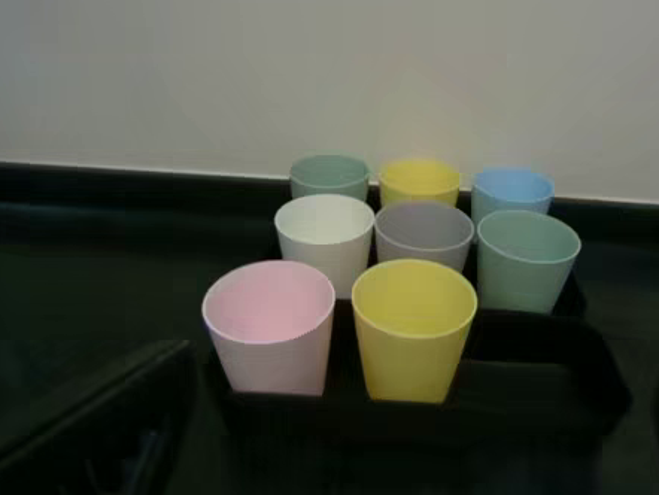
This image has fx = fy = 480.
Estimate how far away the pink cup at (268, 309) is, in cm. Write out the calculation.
Physical size ≈ 8.4 cm
Edges: (264, 391), (271, 261)
Size in the image = sqrt((271 - 264)^2 + (391 - 261)^2) = 130 px
Distance from the camera = focal length * physical size / size in the image = 480 * 8.4 / 130 = 31.0 cm
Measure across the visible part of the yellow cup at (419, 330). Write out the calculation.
Physical size ≈ 6.4 cm
Edges: (357, 330), (467, 330)
Size in the image = 467 - 357 = 110 px
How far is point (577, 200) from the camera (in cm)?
52.5
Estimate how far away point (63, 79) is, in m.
0.494
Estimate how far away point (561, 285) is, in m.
0.367
